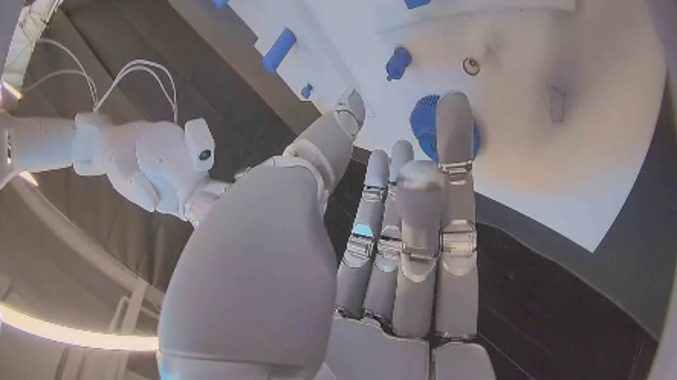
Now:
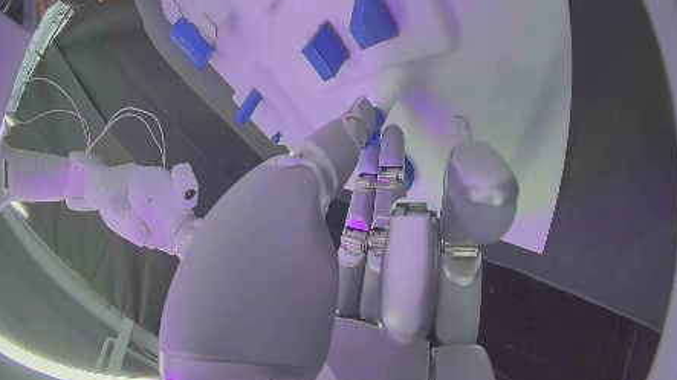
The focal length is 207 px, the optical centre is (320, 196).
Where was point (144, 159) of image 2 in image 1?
[154, 115]
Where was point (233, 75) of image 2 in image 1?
[258, 15]
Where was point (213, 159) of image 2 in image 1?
[227, 117]
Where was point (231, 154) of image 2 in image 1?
[246, 112]
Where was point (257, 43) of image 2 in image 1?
out of view
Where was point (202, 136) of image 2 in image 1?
[216, 93]
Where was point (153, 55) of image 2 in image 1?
[165, 11]
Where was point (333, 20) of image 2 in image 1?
out of view
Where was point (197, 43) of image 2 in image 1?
out of view
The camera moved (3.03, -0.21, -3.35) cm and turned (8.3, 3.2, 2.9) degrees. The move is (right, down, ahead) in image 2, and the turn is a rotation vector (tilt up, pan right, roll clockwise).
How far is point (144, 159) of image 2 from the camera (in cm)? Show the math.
Same point in image 1: (154, 115)
Lens distortion: too large to triangulate
Depth by eye ≈ 90.5 cm
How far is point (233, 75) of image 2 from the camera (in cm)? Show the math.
Same point in image 1: (258, 15)
Lens distortion: too large to triangulate
Depth by eye ≈ 27.0 cm
